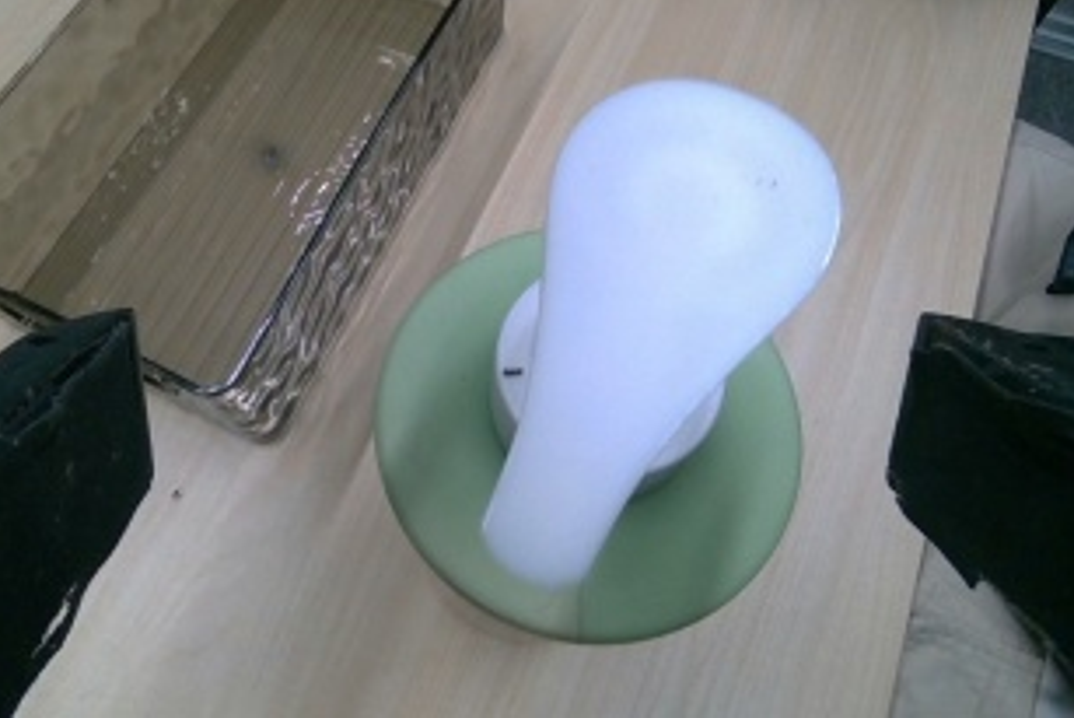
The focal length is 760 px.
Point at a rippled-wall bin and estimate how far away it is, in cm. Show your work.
Pixel: (411, 89)
Edges: (75, 11), (414, 187)
Span in pixels = √((414 - 75)² + (187 - 11)²) = 382 px
True span ≈ 16.5 cm
Distance = focal length × true span / span in pixels = 760 × 16.5 / 382 = 32.8 cm
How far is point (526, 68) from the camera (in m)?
0.402
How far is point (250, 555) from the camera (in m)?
0.305
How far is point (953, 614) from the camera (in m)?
0.295
